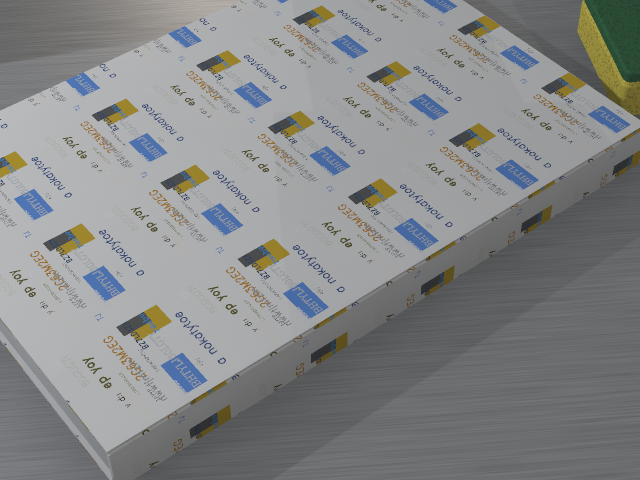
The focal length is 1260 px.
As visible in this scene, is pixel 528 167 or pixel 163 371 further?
pixel 528 167

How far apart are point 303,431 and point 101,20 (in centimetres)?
25.2

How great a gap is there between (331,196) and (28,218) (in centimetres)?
11.3

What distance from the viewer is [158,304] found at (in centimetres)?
43.9

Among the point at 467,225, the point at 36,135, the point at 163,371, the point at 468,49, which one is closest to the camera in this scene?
the point at 163,371

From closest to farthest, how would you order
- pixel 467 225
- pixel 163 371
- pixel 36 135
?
1. pixel 163 371
2. pixel 467 225
3. pixel 36 135

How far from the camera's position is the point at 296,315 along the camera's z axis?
0.435 m

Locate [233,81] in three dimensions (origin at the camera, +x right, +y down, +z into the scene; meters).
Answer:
(-0.036, -0.066, 0.523)

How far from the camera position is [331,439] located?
16.68 inches

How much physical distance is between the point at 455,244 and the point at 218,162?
99 mm

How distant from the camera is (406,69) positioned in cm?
52.7

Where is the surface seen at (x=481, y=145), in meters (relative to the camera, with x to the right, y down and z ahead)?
(0.063, -0.037, 0.494)

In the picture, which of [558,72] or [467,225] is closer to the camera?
[467,225]

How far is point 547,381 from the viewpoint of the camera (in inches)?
17.29

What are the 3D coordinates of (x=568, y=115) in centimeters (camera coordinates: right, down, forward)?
(10.0, -5.0, 50.5)

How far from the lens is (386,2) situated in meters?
0.560

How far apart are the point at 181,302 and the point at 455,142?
13.0 centimetres

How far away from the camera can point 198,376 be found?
41.7cm

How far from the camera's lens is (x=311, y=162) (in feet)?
1.602

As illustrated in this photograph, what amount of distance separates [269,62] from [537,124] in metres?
0.116

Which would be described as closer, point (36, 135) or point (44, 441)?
point (44, 441)

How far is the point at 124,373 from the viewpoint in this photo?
0.418m
